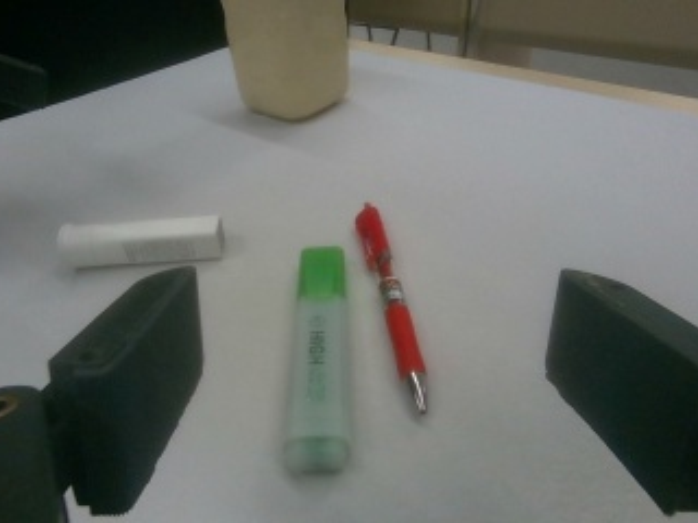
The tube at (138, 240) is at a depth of 26.0 centimeters.
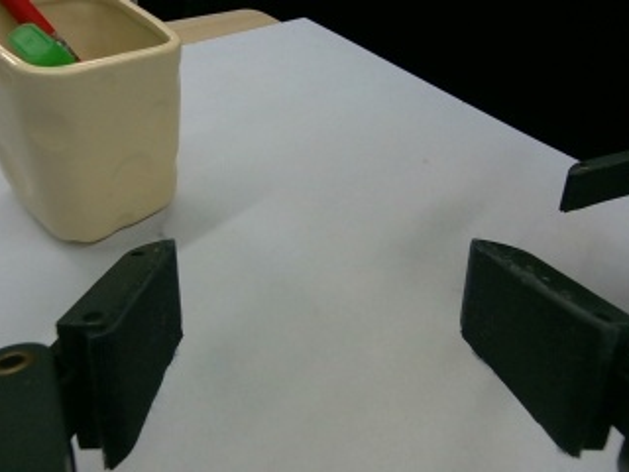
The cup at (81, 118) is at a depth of 18.1 centimeters.
